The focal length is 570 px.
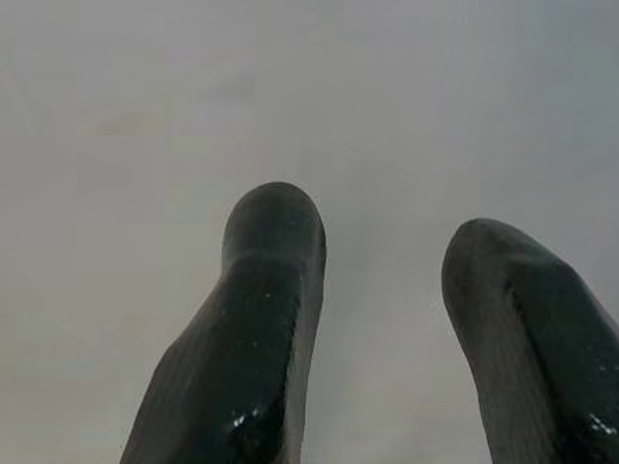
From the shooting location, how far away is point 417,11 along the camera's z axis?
0.298 metres

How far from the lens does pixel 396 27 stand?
12.00 inches

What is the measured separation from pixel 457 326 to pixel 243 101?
0.899ft

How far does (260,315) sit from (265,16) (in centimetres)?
27.3

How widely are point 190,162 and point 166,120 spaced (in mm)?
34

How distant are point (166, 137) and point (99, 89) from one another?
0.159 ft

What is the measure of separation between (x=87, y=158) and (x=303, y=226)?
0.336 meters

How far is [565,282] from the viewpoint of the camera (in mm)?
70

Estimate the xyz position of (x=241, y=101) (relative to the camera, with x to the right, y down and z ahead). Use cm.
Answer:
(-4.1, -8.0, 34.6)

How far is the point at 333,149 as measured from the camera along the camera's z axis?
0.368 metres

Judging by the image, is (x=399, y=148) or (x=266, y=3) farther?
(x=399, y=148)

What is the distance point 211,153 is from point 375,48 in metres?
0.131

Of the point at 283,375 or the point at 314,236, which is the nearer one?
the point at 283,375

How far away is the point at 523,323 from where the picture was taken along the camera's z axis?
0.066 m

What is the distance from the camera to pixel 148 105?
0.354 m

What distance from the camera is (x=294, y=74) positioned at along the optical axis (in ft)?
1.085

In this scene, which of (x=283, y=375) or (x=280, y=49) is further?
(x=280, y=49)

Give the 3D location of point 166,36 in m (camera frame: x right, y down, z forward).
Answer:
(-0.080, -0.110, 0.319)

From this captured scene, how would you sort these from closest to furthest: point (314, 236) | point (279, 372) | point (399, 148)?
point (279, 372)
point (314, 236)
point (399, 148)

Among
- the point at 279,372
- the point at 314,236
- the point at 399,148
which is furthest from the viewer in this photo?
the point at 399,148

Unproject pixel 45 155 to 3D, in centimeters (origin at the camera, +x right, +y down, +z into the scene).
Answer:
(-17.6, -5.2, 38.8)

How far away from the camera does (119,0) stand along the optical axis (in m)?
0.306

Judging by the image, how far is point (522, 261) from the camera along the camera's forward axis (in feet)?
0.242
